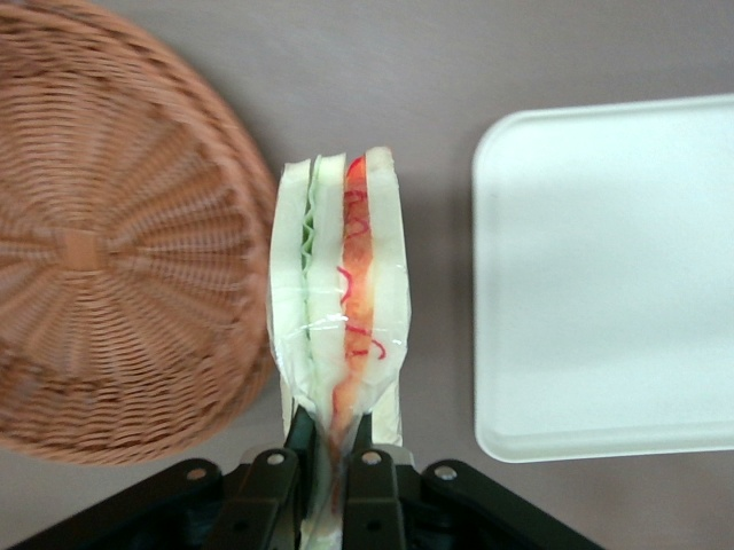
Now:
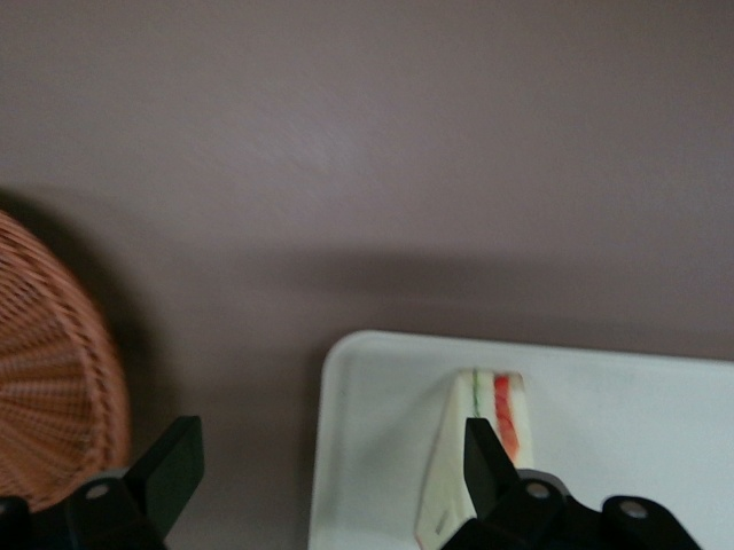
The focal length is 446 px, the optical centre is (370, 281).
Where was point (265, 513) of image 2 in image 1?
[424, 343]
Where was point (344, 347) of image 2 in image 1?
[492, 140]
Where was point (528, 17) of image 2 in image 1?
out of view
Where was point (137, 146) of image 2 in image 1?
out of view
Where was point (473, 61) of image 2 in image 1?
out of view
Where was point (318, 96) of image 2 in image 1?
out of view
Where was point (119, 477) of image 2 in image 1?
on the gripper
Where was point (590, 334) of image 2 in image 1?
out of view
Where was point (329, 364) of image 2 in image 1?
[478, 162]
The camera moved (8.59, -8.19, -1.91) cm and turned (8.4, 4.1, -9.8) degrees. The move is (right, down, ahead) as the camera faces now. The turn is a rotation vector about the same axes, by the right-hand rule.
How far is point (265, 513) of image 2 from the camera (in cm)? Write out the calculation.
Same point in image 1: (424, 343)
Lens distortion: small
Without the rotation = (424, 343) rotated by (-8.4, -4.1, 9.8) degrees = (376, 417)
Shift in x = 376 - 265 = 111 px
Pixels from centre = 376 - 370 = 6 px
Depth = (focal length * move right - pixels from centre * move ahead) / shift = (446 * 8.59 - 6 * (-1.91)) / 111 = (3831.14 - (-11.46)) / 111 = 3842.6 / 111 = 34.6 cm
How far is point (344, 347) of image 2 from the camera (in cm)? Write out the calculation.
Same point in image 1: (492, 140)
Lens distortion: small
Without the rotation = (492, 140) rotated by (-8.4, -4.1, 9.8) degrees = (471, 230)
Shift in x = 471 - 344 = 127 px
Pixels from centre = 471 - 370 = 101 px
Depth = (focal length * move right - pixels from centre * move ahead) / shift = (446 * 8.59 - 101 * (-1.91)) / 127 = (3831.14 - (-192.91)) / 127 = 4024.05 / 127 = 31.7 cm
